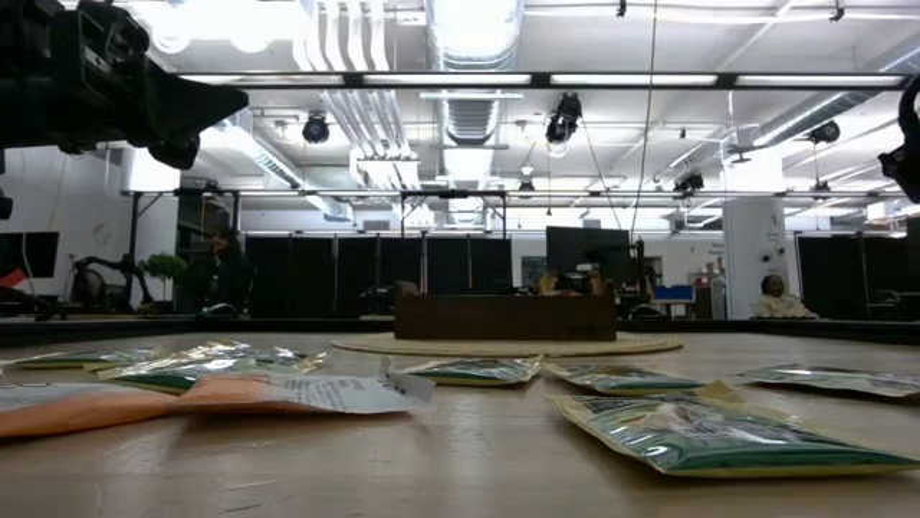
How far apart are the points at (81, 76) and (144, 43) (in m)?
0.143
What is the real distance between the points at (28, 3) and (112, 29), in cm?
7.7
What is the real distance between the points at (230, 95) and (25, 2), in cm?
17.5
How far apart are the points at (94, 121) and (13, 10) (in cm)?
11.1
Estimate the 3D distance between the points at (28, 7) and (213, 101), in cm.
16.4
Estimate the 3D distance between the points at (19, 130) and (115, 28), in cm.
11.2
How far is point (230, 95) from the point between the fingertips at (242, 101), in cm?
1.0
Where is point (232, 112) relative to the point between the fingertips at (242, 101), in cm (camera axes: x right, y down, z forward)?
-1.0, 1.0, 0.2
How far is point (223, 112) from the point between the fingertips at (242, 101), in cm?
1.9
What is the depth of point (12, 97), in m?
0.365
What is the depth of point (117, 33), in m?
0.392
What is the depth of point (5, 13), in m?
0.376
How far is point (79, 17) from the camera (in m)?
0.314
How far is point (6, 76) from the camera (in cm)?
37.2
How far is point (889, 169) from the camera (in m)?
0.264
